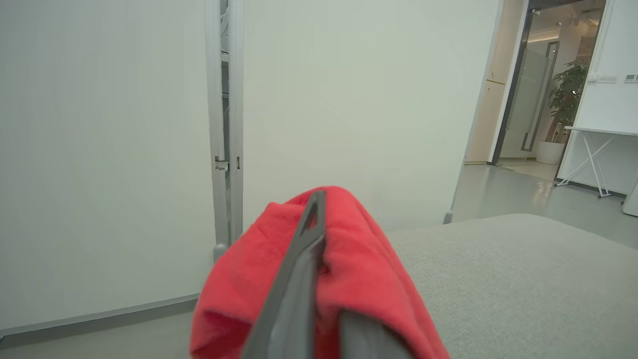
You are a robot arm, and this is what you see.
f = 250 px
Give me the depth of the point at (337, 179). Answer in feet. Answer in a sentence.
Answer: The point at (337, 179) appears at a camera distance of 2.7 feet.
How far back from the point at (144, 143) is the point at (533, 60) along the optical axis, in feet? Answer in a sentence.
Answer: Subtracting the depth of the point at (144, 143) from that of the point at (533, 60) gives 8.8 feet.
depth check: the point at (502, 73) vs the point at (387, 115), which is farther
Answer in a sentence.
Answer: Comparing the point at (502, 73) with the point at (387, 115), the object at greater depth is the point at (502, 73).
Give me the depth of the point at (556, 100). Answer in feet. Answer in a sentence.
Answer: By my estimate, the point at (556, 100) is 11.6 feet from the camera.
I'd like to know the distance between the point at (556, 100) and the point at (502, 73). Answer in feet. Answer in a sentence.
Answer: The distance of the point at (556, 100) from the point at (502, 73) is about 3.9 feet.
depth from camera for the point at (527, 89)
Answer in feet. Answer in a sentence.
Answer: In camera coordinates, the point at (527, 89) has a depth of 11.0 feet.
